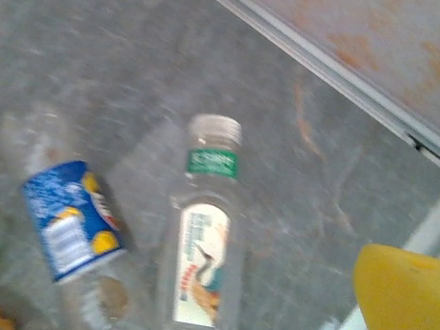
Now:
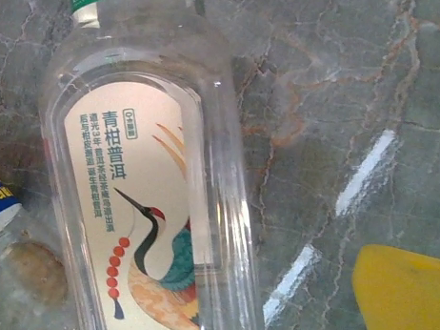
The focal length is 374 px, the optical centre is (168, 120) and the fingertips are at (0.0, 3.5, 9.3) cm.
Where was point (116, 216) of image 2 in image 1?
[193, 255]
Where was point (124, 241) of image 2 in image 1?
[193, 266]
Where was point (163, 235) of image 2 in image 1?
[211, 267]
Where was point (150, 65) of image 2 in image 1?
[221, 201]
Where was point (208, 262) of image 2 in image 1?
[226, 283]
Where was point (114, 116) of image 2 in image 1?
[203, 216]
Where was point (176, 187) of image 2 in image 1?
[220, 249]
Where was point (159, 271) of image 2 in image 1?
[205, 282]
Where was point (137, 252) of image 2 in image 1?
[198, 272]
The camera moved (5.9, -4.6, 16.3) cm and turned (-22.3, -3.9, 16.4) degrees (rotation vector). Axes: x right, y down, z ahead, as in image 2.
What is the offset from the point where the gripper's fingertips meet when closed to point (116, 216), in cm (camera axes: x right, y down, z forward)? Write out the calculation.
Same point in image 1: (193, 255)
Lens distortion: small
Corrected for the turn = (193, 255) rotated by (22.3, 3.9, -16.4) degrees = (232, 91)
Disparity in y = 91 - 216 = -125 px
Pixels from centre = 91 - 120 = -29 px
Depth = (focal length * move down - pixels from centre * move ahead) / disparity = (374 * (-4.6) - (-29) * 16.3) / (-125) = (-1720.4 - (-472.7)) / (-125) = -1247.7 / (-125) = 10.0 cm
Right of the camera = (x - centre x) * depth / focal length = (116 - 168) * 10.0 / 374 = -1.4 cm
Down from the camera = (y - centre y) * depth / focal length = (216 - 120) * 10.0 / 374 = 2.6 cm
Offset = (right, down, depth) - fingertips = (-1.4, 2.6, 10.0) - (0.0, 3.5, 9.3) = (-1.4, -0.9, 0.7) cm
Is that point where the fingertips would close? maybe
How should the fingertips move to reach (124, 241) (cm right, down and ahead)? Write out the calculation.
Same point in image 1: (193, 266)
Lens distortion: small
Corrected for the turn = (193, 266) rotated by (22.3, 3.9, -16.4) degrees = (234, 100)
Disparity in y = 100 - 241 = -141 px
Pixels from centre = 100 - 120 = -20 px
Depth = (focal length * move down - pixels from centre * move ahead) / disparity = (374 * (-4.6) - (-20) * 16.3) / (-141) = (-1720.4 - (-326)) / (-141) = -1394.4 / (-141) = 9.9 cm
Right of the camera = (x - centre x) * depth / focal length = (124 - 168) * 9.9 / 374 = -1.2 cm
Down from the camera = (y - centre y) * depth / focal length = (241 - 120) * 9.9 / 374 = 3.2 cm
Offset = (right, down, depth) - fingertips = (-1.2, 3.2, 9.9) - (0.0, 3.5, 9.3) = (-1.2, -0.3, 0.6) cm
Is that point where the fingertips would close? maybe
